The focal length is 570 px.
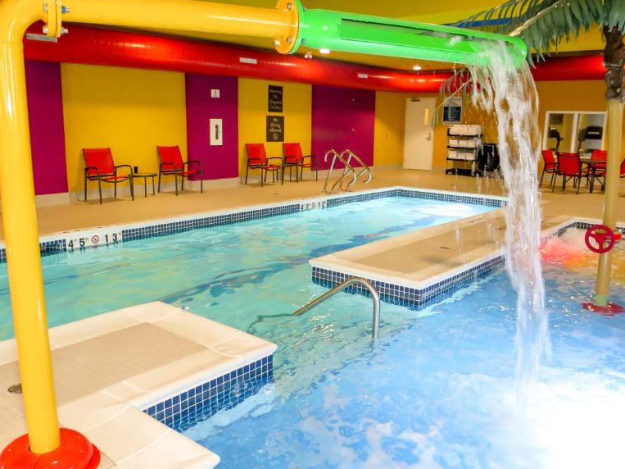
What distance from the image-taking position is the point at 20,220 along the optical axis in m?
1.76

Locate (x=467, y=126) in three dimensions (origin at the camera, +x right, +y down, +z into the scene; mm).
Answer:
(3980, -2768, 14684)

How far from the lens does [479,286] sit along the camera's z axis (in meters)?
5.94

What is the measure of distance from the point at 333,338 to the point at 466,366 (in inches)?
40.9

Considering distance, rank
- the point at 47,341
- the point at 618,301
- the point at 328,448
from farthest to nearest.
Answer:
1. the point at 618,301
2. the point at 328,448
3. the point at 47,341

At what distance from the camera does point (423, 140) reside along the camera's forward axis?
53.9 feet

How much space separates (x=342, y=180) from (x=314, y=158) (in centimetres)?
112

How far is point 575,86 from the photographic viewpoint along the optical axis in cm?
1375

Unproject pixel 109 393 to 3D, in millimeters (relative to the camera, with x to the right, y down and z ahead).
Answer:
(-999, 780, 2803)

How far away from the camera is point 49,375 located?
193cm

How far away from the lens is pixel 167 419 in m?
2.96

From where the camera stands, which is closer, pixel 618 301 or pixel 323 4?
pixel 618 301

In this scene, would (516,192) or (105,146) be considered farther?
(516,192)

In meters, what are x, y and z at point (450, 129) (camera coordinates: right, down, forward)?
(3.59, -2.74, 14.90)

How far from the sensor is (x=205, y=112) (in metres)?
11.2

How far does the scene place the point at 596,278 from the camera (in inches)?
225

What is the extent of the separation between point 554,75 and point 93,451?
11524 mm

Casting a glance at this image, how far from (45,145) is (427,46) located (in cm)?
813

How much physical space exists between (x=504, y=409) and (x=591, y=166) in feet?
31.8

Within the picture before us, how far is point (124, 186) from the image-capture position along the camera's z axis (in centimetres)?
1020

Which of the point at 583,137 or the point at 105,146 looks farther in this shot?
the point at 583,137

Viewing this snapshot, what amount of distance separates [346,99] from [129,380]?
41.5ft

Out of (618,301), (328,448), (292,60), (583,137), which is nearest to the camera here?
(328,448)
